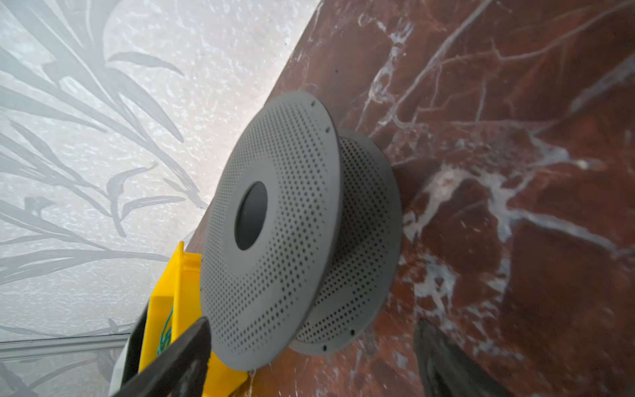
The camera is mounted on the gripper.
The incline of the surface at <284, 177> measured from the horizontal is 3 deg.
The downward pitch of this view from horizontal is 40 deg.
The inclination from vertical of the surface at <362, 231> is 89 deg.
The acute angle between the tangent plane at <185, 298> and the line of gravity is 9 deg.
